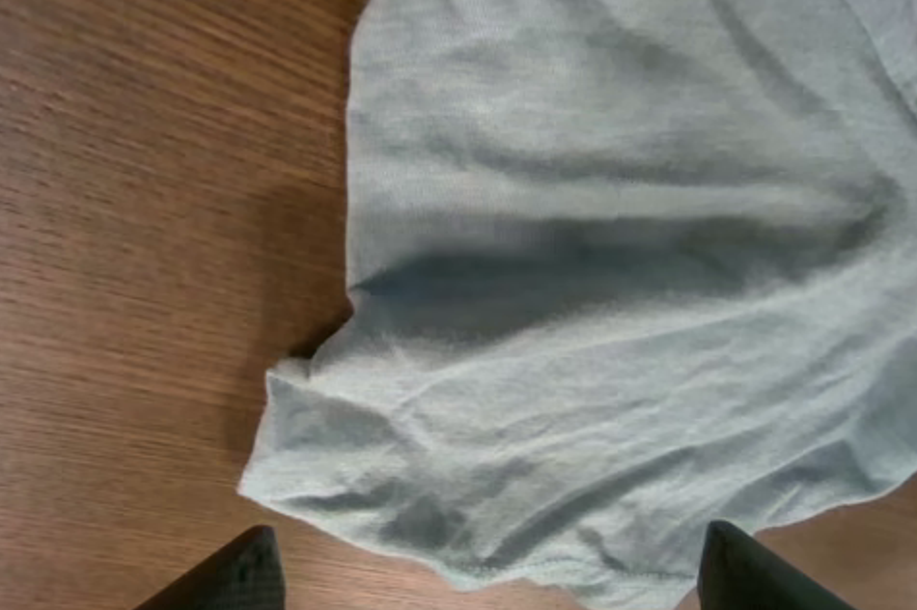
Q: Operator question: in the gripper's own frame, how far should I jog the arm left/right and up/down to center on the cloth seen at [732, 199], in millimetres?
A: 52 mm right, then 39 mm up
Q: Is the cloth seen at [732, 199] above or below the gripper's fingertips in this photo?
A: above
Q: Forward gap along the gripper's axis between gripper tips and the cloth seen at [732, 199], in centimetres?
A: 6.3 cm
